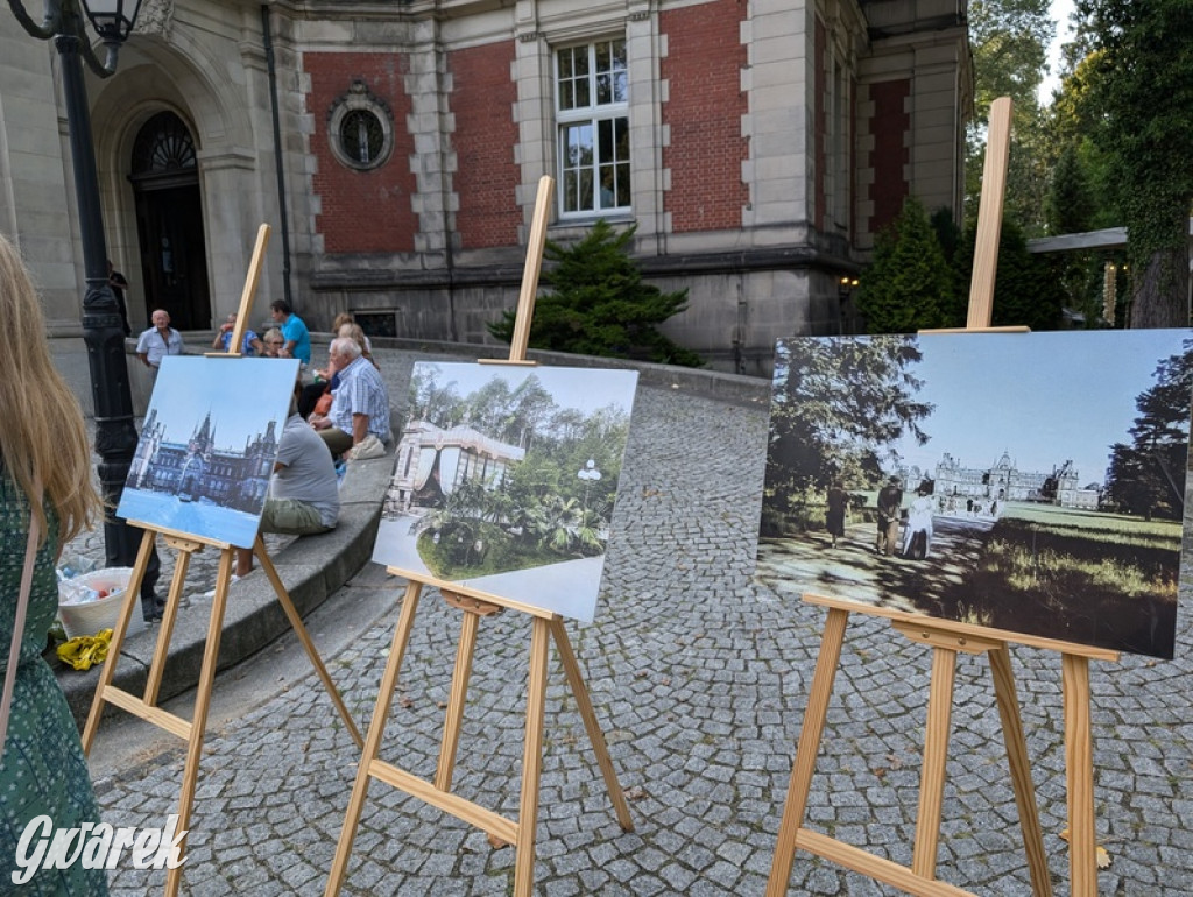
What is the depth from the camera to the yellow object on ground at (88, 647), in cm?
351.4
